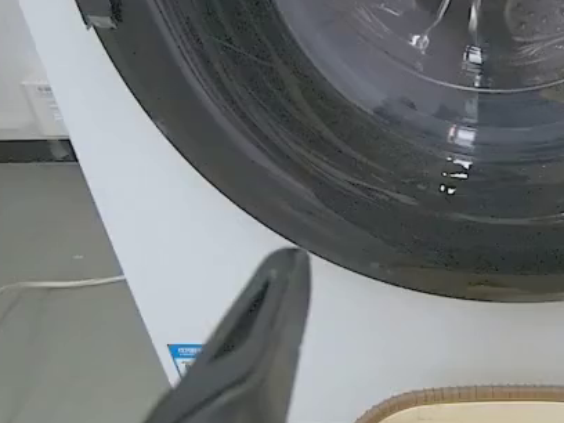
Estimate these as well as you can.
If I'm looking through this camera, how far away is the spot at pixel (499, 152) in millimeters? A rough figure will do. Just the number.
449
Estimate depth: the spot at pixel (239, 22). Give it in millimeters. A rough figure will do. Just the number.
423
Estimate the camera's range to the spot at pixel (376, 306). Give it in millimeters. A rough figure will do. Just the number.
542
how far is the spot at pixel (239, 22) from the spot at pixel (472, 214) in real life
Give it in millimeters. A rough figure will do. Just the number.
185
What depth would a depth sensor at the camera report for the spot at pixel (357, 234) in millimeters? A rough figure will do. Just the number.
456
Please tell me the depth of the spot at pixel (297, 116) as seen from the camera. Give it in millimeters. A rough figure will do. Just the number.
441
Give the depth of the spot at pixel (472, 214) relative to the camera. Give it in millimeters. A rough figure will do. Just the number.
428
